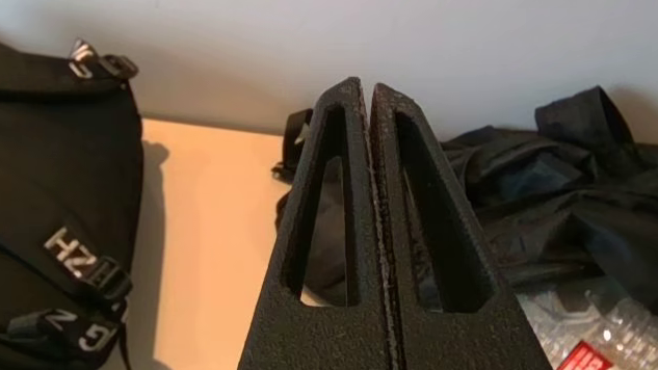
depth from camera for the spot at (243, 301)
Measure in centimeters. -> 69.9 centimeters
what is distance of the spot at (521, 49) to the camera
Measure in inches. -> 27.5 inches
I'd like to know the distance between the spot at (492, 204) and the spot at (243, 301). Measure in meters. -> 0.272 meters
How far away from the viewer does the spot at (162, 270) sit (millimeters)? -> 713 millimeters
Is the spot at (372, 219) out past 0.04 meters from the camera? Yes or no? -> yes
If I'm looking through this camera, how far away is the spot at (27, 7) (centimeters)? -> 73.9 centimeters
